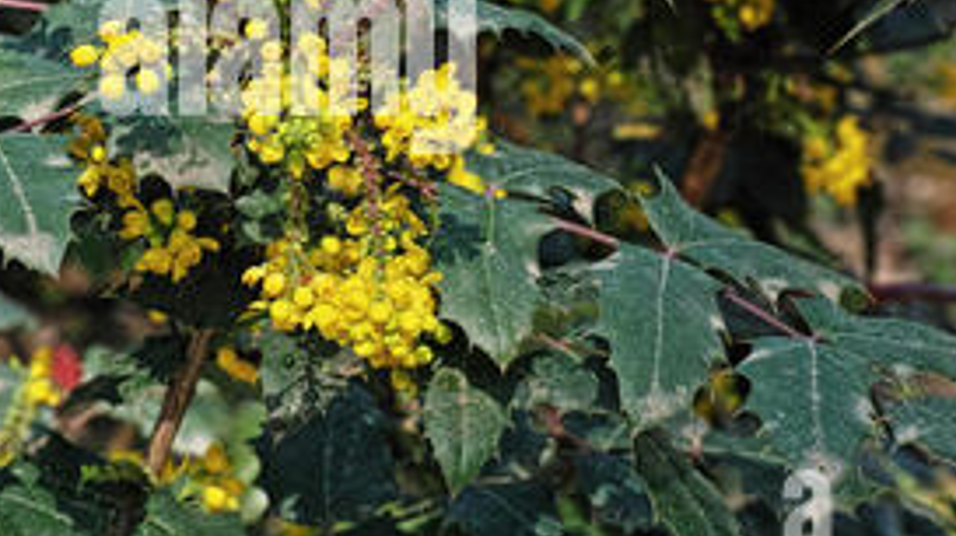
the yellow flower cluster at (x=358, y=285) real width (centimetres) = 3.8
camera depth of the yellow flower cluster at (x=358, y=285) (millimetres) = 489
